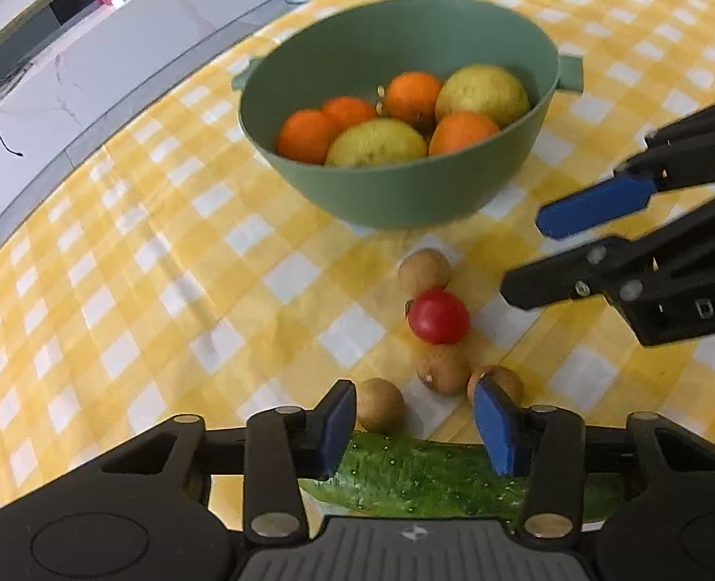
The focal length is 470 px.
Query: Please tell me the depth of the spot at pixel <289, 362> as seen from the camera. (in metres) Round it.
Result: 0.26 m.
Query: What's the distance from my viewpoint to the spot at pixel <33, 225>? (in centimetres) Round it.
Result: 41 cm.
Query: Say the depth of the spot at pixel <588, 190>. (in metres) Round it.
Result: 0.18 m.
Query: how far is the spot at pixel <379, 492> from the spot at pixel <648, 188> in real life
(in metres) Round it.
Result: 0.17 m.
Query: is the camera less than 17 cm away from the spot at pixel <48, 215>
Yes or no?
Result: No.
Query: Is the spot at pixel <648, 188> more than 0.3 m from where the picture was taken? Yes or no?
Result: No.
